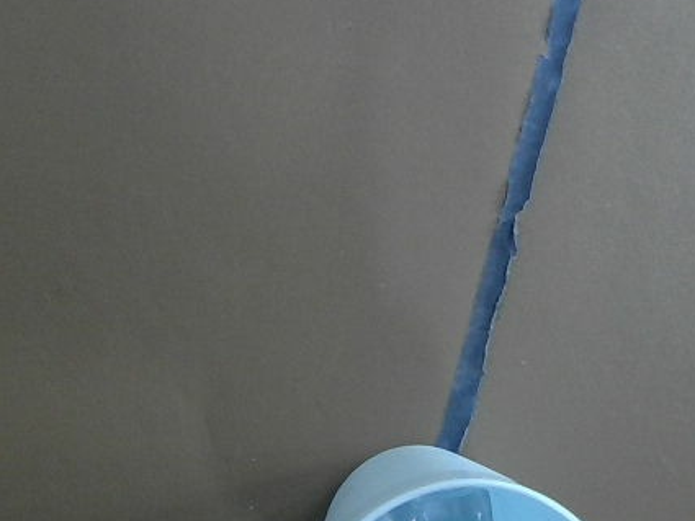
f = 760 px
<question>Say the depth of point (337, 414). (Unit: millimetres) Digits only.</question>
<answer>249</answer>
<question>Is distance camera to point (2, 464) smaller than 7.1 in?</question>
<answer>No.</answer>
